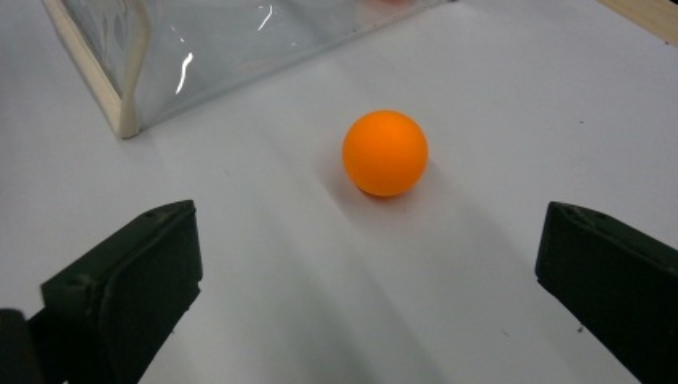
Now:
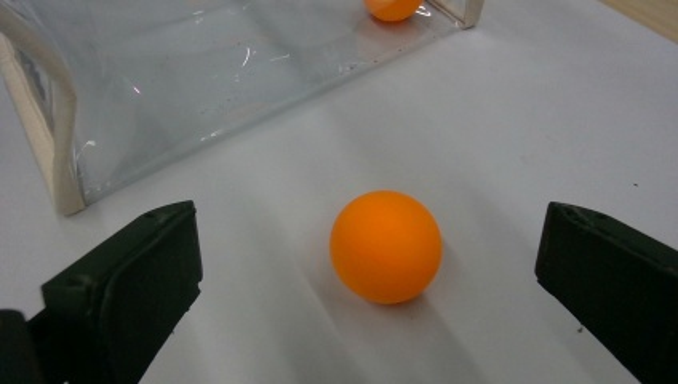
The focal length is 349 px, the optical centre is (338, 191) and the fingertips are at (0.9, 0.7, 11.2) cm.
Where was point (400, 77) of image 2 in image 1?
[395, 39]
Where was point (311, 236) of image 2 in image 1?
[323, 149]
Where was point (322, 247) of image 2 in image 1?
[334, 154]
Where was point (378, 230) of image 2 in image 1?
[381, 133]
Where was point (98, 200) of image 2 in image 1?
[149, 128]
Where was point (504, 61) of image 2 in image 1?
[482, 28]
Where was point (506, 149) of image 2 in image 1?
[481, 95]
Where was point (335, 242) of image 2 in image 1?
[346, 146]
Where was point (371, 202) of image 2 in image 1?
[376, 118]
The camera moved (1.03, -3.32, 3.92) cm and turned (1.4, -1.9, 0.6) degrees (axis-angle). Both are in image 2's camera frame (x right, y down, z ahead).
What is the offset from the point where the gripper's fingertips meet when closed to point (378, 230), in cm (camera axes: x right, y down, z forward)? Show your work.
In image 1: (381, 133)
Lens distortion: small
Without the rotation = (381, 133) rotated by (-1.4, 1.9, -0.6) degrees = (392, 141)
Shift in y = 141 − 230 = -89 px
Pixels from centre = 141 − 191 = -50 px
Depth = (focal length × move down − pixels from centre × move ahead) ÷ shift = (349 × (-3.32) − (-50) × 3.92) ÷ (-89) = (-1158.68 − (-196)) ÷ (-89) = -962.68 ÷ (-89) = 10.8 cm
Right of the camera = (x − centre x) × depth ÷ focal length = (378 − 338) × 10.8 ÷ 349 = 1.2 cm
Down from the camera = (y − centre y) × depth ÷ focal length = (230 − 191) × 10.8 ÷ 349 = 1.2 cm
Offset = (right, down, depth) − fingertips = (1.2, 1.2, 10.8) − (0.9, 0.7, 11.2) = (0.3, 0.5, -0.4) cm
If I closed now, would that point be between the fingertips? yes
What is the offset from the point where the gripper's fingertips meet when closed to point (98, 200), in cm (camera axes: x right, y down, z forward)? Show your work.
In image 1: (149, 128)
Lens distortion: small
Without the rotation = (149, 128) rotated by (-1.4, 1.9, -0.6) degrees = (164, 140)
Shift in x = 164 − 98 = 66 px
Pixels from centre = 164 − 338 = -174 px
Depth = (focal length × move right − pixels from centre × move ahead) ÷ shift = (349 × 1.03 − (-174) × 3.92) ÷ 66 = (359.47 − (-682.08)) ÷ 66 = 1041.55 ÷ 66 = 15.8 cm
Right of the camera = (x − centre x) × depth ÷ focal length = (98 − 338) × 15.8 ÷ 349 = -10.9 cm
Down from the camera = (y − centre y) × depth ÷ focal length = (200 − 191) × 15.8 ÷ 349 = 0.4 cm
Offset = (right, down, depth) − fingertips = (-10.9, 0.4, 15.8) − (0.9, 0.7, 11.2) = (-11.8, -0.3, 4.6) cm
If I closed now, would that point be between the fingertips? no
